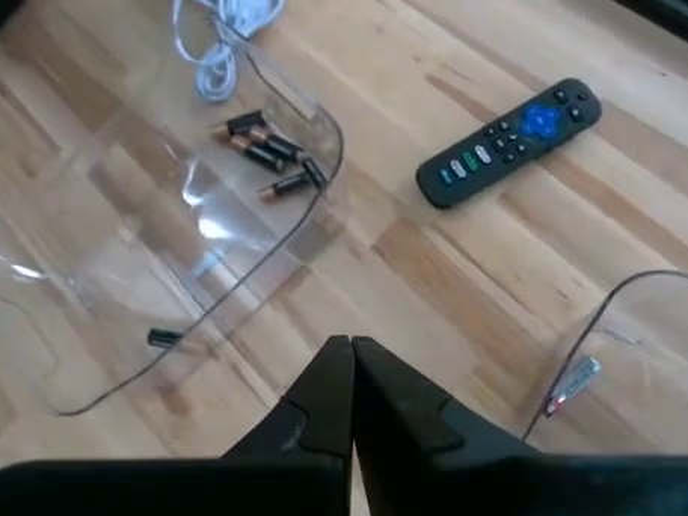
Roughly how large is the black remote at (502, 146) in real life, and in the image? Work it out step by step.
Real size ≈ 14.0 cm
Opposite edges: (425, 193), (594, 93)
Apparent size = √((594 − 425)² + (193 − 93)²) = 196 px
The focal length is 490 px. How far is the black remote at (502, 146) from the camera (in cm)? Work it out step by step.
Depth = focal length × real size ÷ apparent size = 490 × 14.0 ÷ 196 = 35.0 cm
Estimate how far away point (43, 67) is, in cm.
50.3
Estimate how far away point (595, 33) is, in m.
0.383
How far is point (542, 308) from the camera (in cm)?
35.1
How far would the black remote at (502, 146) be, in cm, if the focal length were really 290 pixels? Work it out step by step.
Depth = focal length × real size ÷ apparent size = 290 × 14.0 ÷ 196 = 20.7 cm
